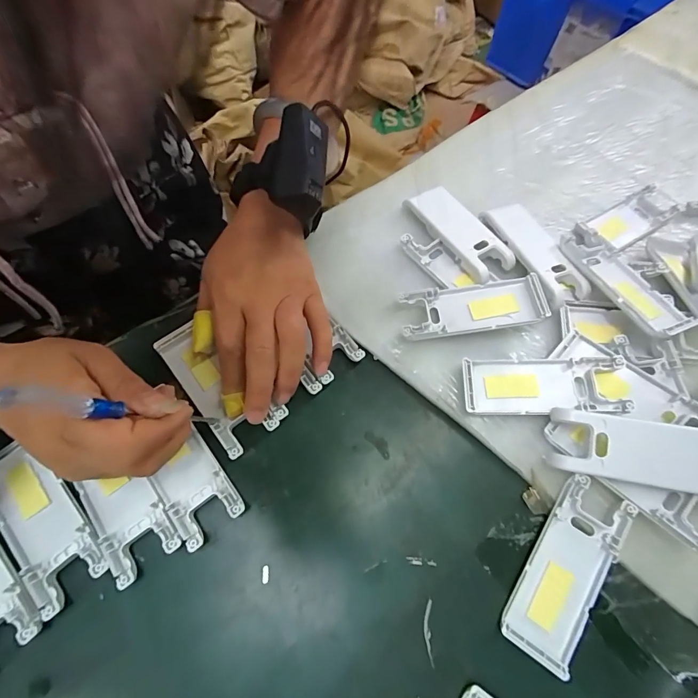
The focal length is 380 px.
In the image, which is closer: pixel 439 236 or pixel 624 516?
pixel 624 516

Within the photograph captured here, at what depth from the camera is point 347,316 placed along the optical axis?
29.8cm

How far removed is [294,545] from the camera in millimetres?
243

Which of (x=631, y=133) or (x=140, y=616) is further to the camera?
(x=631, y=133)

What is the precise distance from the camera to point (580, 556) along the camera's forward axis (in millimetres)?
232

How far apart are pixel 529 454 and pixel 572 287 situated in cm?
14.0

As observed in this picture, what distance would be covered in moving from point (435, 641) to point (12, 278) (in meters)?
0.337

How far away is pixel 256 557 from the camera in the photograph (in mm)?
237

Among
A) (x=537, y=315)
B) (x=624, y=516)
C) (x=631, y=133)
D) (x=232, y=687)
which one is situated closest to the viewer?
(x=232, y=687)

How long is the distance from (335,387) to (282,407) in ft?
0.140

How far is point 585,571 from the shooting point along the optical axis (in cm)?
22.9

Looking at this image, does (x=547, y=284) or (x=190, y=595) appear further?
(x=547, y=284)

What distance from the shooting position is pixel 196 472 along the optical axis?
0.836 feet

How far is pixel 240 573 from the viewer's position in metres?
0.233

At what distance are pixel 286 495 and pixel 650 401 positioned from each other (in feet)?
0.843

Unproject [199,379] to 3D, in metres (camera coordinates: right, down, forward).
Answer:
(-0.110, 0.022, 0.279)

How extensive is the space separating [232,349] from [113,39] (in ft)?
0.596

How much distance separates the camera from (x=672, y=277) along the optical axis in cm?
29.5

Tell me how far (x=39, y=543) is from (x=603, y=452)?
35.0 cm

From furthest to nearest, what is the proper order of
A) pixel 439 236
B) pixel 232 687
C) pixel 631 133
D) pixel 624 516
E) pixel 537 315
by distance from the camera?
pixel 631 133 > pixel 439 236 > pixel 537 315 > pixel 624 516 > pixel 232 687

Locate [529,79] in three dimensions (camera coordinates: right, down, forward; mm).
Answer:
(386, -577, 812)

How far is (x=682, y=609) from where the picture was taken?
0.225 meters

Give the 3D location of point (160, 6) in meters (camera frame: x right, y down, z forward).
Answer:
(-0.099, -0.181, 0.200)
